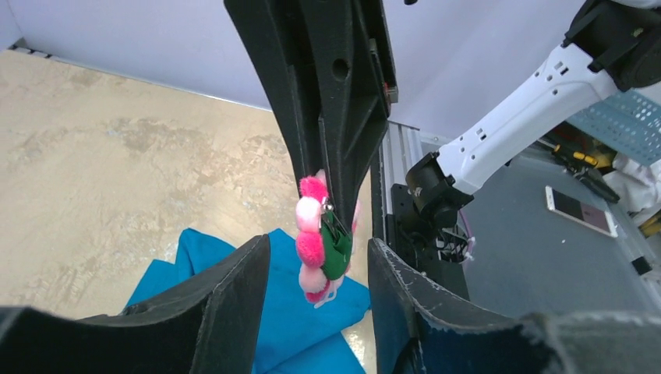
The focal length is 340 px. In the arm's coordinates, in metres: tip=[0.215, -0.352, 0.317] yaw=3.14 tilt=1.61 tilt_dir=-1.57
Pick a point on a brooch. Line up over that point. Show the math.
Brooch: pixel (316, 238)
Where the gripper would land: (315, 252)
Gap right in the image ~ 0.000 m
Gap up in the image ~ 0.006 m
Image right, in the arm's axes = (cos(yaw), sin(yaw)) = (cos(3.14), sin(3.14)) = (-1.000, 0.002)
Image up, in the arm's axes = (-sin(yaw), cos(yaw)) = (-0.002, -1.000)
Move = gap right * image right + gap up * image up = 0.000 * (-1.000, 0.002) + 0.006 * (-0.002, -1.000) = (0.000, -0.006) m
Target = tip + move = (0.215, -0.352) + (0.000, -0.006) = (0.215, -0.358) m
Distance to move = sqrt(0.000**2 + (-0.006)**2) = 0.006 m
Already lined up (within 0.02 m)? 0.006 < 0.02, so yes
